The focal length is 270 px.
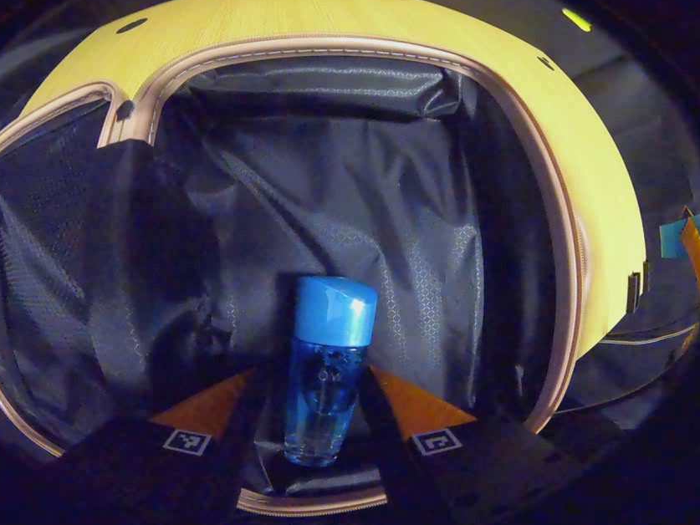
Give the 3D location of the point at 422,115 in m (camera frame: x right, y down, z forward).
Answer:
(0.054, -0.115, 0.159)

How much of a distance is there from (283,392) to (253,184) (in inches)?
5.63

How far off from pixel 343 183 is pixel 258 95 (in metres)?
0.086

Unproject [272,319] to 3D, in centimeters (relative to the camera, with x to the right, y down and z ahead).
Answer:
(-4.4, 3.8, 14.8)

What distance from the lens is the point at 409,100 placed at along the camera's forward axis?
0.146m

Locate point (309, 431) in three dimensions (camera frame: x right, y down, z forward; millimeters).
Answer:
(-19, 104, 117)

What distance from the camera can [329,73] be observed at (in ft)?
0.410

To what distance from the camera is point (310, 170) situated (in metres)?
0.158

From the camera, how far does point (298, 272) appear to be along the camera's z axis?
0.154m

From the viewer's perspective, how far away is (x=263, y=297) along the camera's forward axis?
14.9cm

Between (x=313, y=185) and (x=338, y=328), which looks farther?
(x=313, y=185)

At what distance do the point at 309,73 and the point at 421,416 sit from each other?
8.16 inches

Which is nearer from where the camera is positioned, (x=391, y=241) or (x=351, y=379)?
(x=351, y=379)

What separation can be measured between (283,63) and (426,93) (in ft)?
0.314

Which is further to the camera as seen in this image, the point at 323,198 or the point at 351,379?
the point at 323,198

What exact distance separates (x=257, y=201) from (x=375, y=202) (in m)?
0.073

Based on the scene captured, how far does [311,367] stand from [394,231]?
10.2 centimetres

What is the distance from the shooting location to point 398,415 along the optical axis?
9.1 cm

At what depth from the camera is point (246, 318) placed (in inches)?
5.75

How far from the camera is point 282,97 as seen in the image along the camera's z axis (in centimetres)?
13.5

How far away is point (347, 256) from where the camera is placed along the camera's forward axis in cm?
15.9
